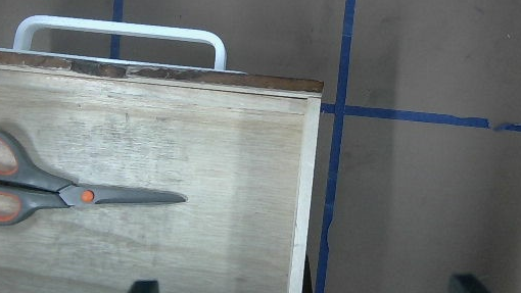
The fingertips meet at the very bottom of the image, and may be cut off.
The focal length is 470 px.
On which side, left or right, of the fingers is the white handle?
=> Left.
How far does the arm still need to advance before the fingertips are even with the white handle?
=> Approx. 0.228 metres.
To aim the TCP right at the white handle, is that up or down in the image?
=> Up.
